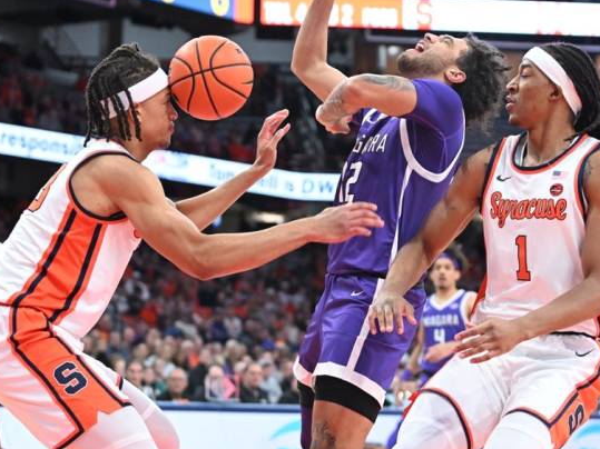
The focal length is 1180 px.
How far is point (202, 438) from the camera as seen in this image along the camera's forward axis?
10.3 meters

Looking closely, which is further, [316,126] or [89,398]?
[316,126]

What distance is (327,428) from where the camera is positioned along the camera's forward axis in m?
4.73

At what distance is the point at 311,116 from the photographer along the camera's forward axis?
2922cm

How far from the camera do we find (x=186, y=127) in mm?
27220

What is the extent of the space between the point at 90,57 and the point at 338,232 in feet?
85.2

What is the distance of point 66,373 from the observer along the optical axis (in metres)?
4.38

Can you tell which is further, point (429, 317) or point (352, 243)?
point (429, 317)

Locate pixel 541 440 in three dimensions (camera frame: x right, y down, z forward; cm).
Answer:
(88, 79, 430)

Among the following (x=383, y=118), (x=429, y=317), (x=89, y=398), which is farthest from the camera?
(x=429, y=317)

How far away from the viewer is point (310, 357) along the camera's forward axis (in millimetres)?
5039

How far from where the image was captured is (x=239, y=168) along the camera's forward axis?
24.9 meters

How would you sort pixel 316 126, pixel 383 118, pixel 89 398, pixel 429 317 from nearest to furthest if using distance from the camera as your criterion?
1. pixel 89 398
2. pixel 383 118
3. pixel 429 317
4. pixel 316 126

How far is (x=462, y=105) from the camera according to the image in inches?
197

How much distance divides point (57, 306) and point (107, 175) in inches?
21.3

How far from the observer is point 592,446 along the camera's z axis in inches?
467

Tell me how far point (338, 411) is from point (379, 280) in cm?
56

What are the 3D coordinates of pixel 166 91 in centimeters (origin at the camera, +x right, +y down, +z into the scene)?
(-56, -55, 489)

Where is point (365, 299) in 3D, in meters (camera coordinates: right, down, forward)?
(0.27, 0.31, 4.82)

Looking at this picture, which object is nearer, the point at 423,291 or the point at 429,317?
the point at 423,291

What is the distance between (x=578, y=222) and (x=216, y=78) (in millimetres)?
1642

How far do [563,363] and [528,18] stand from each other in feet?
73.6

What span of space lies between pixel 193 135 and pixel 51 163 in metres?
3.21
